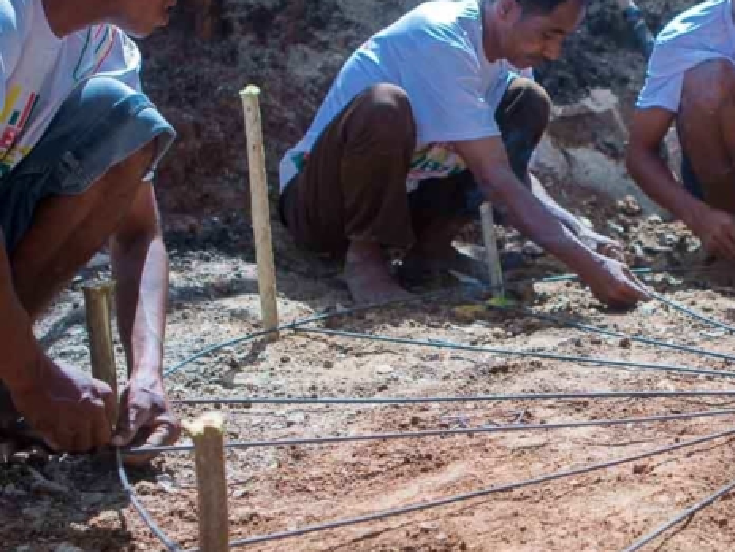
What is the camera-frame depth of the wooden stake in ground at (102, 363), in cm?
249.6
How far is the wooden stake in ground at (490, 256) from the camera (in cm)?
410.9
